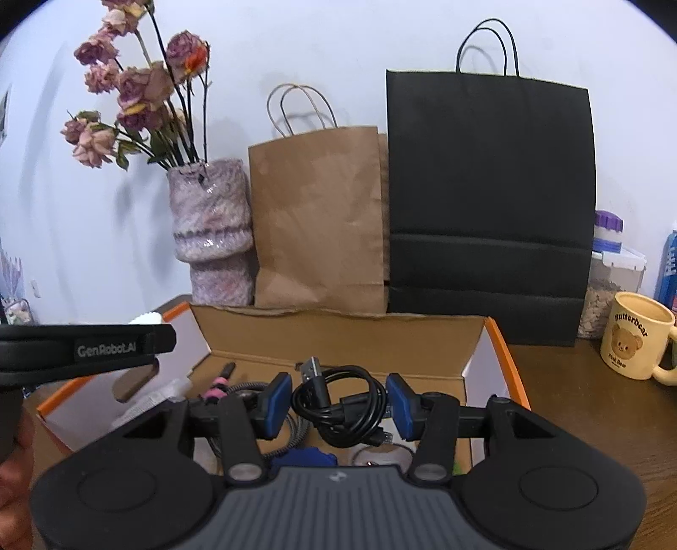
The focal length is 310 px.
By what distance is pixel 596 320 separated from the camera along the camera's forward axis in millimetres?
315

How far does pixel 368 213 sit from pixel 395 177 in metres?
0.078

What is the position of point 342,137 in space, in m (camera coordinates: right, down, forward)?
(0.002, -0.222, 0.375)

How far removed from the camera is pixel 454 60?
12.91 inches

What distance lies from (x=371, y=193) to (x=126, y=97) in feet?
1.180

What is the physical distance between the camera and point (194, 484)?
1.89 inches

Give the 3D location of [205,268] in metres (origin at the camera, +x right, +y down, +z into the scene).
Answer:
(-0.207, -0.057, 0.448)

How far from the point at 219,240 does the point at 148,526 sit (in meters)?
0.435

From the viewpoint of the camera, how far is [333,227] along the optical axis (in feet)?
1.346

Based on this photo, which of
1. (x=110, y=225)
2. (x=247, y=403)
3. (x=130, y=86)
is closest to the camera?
(x=247, y=403)

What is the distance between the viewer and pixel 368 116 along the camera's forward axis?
0.400 metres

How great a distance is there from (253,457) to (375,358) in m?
0.253

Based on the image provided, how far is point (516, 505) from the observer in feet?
0.135

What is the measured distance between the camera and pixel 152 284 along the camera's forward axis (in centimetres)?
65.2

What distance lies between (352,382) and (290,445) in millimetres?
104

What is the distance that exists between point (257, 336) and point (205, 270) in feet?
0.610

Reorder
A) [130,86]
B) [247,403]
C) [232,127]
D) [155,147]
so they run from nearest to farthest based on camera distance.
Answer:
[247,403]
[130,86]
[155,147]
[232,127]

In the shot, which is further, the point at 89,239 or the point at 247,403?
the point at 89,239

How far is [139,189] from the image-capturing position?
22.25 inches

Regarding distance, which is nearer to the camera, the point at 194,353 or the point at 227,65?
the point at 194,353

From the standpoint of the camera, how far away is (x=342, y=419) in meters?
0.127

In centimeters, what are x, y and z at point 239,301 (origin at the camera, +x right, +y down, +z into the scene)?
(-16.1, -0.6, 48.5)

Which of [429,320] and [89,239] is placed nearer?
[429,320]
